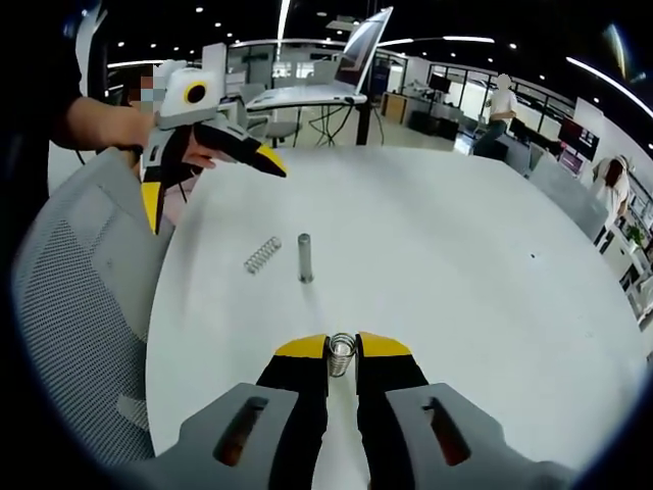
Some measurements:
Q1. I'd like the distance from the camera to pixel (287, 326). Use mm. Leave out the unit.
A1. 183

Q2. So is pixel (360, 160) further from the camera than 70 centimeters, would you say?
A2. No.

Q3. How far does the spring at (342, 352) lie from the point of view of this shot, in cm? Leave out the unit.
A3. 10.9

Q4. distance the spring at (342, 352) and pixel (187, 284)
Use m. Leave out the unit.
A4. 0.197

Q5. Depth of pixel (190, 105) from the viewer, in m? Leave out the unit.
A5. 0.147

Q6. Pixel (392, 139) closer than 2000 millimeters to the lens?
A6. No.

